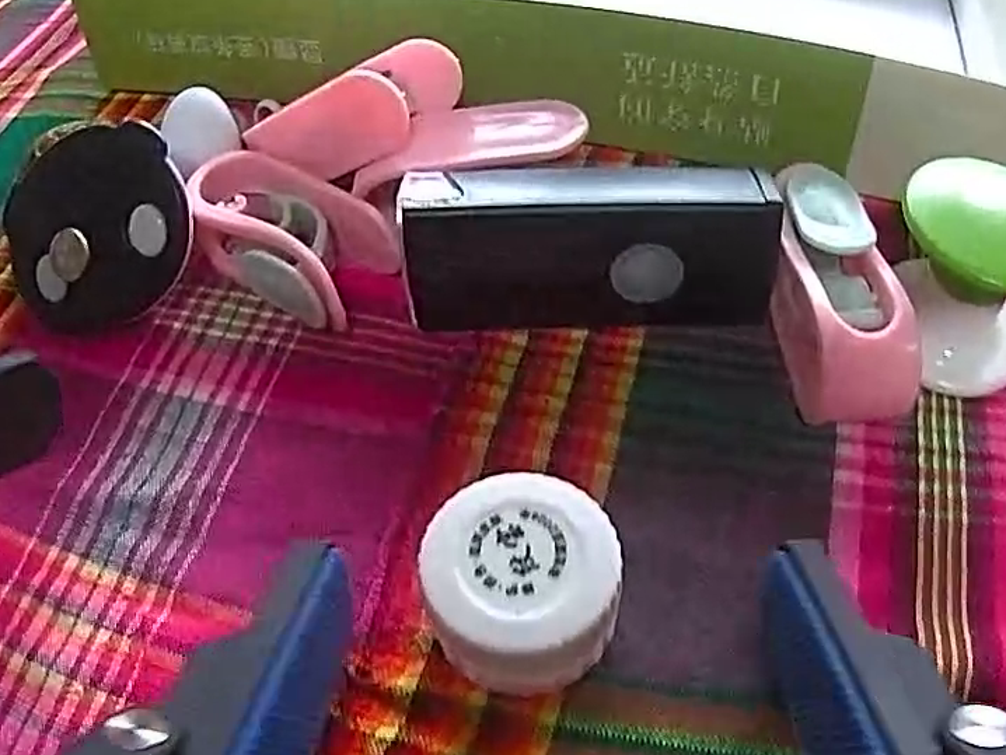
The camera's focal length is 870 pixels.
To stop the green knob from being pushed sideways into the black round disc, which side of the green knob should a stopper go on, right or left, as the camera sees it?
Left.
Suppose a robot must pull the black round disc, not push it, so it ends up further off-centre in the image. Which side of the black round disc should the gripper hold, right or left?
Left.
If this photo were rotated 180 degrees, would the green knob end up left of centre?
Yes.
